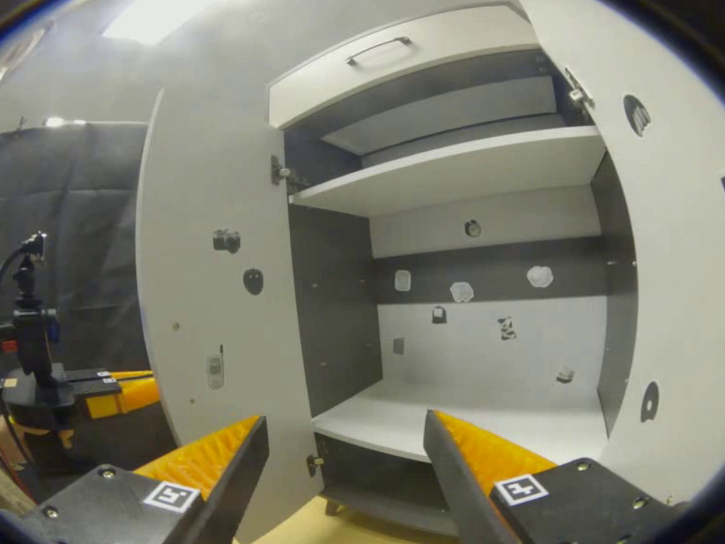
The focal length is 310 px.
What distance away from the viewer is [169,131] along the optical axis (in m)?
0.311

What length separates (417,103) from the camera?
45.3cm

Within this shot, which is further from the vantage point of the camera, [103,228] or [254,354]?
[103,228]

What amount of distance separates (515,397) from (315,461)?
42.1 centimetres

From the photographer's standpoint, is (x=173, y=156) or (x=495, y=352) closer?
(x=173, y=156)

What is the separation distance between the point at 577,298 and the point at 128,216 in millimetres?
1574

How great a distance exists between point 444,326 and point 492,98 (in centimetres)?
51.8

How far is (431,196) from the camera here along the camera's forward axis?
529 mm

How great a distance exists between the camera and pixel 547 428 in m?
0.383

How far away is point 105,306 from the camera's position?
823 millimetres

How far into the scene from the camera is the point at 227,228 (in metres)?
0.389

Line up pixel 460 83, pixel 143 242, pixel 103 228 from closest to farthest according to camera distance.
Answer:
pixel 143 242, pixel 460 83, pixel 103 228

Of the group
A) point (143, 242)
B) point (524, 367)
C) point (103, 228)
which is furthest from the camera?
point (103, 228)

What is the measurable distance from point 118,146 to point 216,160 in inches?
41.03

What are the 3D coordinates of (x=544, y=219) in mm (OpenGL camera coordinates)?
(333, 116, -470)

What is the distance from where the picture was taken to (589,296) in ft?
1.394

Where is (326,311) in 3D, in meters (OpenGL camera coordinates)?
(-0.067, -0.085, -0.558)

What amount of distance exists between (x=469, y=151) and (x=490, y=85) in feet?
0.698

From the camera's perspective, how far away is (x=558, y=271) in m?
0.460

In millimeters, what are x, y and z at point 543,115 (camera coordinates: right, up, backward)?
(364, 360, -440)

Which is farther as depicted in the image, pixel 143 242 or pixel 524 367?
pixel 524 367

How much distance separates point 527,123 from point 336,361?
0.672 metres

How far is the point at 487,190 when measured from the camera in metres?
0.483
